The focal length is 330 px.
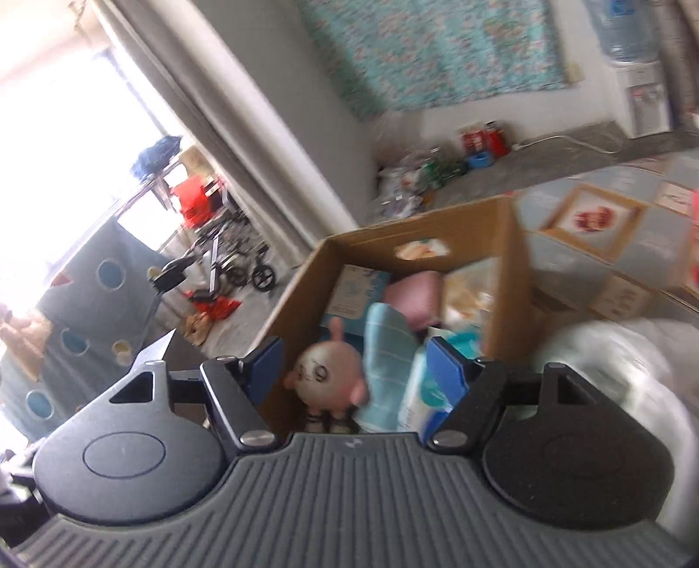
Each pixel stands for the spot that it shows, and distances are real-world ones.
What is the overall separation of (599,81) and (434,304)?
1.650 m

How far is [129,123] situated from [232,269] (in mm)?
1661

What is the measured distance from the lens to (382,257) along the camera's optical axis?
47.7 centimetres

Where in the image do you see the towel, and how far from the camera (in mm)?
(385, 367), 327 mm

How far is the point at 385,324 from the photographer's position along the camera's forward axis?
0.348m

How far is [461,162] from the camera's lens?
1.688 meters

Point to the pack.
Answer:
[420,398]

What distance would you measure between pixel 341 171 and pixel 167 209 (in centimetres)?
144.2

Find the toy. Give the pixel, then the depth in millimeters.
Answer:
[328,376], 353 millimeters

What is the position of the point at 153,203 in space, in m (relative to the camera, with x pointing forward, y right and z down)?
(2.144, -1.562, -0.504)

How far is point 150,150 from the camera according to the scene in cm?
173.7

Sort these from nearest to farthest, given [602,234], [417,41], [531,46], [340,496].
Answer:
[340,496] → [602,234] → [531,46] → [417,41]

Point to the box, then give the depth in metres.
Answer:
[507,271], 0.284 metres

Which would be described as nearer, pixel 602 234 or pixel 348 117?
pixel 602 234

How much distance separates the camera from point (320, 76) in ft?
5.230

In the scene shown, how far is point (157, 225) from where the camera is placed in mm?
2180

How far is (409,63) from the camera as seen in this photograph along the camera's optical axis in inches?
57.22

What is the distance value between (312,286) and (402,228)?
0.488ft

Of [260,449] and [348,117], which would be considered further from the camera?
[348,117]

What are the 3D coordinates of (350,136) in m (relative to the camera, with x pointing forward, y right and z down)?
(1.733, -0.032, -0.741)

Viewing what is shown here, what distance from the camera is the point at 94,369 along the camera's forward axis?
1563 millimetres
